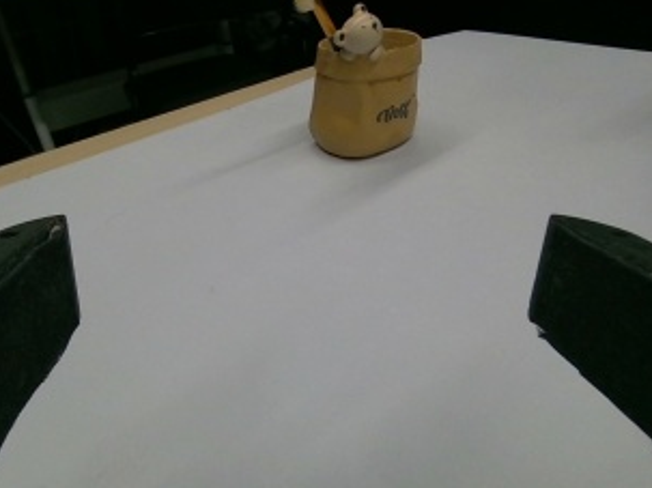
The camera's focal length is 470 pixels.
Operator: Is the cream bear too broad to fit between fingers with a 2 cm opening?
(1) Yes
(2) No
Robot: 1
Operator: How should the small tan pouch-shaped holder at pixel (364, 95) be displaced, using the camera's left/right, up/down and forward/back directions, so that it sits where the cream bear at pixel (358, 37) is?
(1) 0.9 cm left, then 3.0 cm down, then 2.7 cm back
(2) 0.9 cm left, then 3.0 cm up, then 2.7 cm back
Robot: 2
